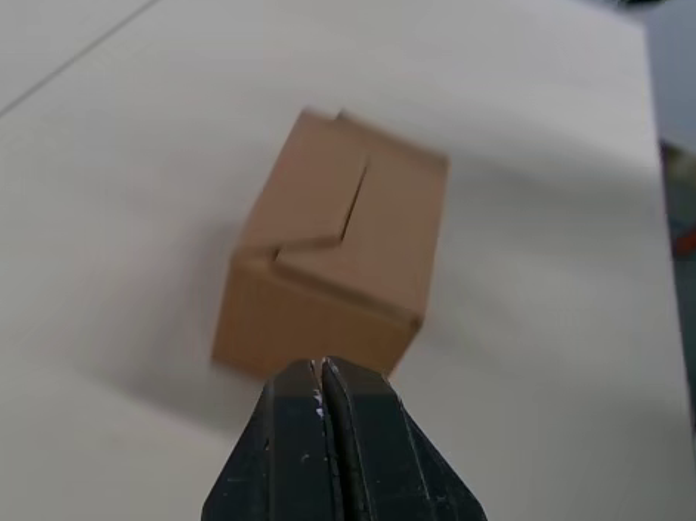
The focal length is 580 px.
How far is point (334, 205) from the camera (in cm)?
21.3
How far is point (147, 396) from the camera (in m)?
0.216
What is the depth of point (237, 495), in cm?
6.4
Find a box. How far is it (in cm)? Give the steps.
Position in the image: (333, 254)
Edge pixels: (243, 233), (430, 270)
Size in the image = √((430 - 243)² + (270 - 233)²) = 191 px
True size ≈ 6.7 cm
Depth = focal length × true size / size in the image = 580 × 6.7 / 191 = 20.3 cm
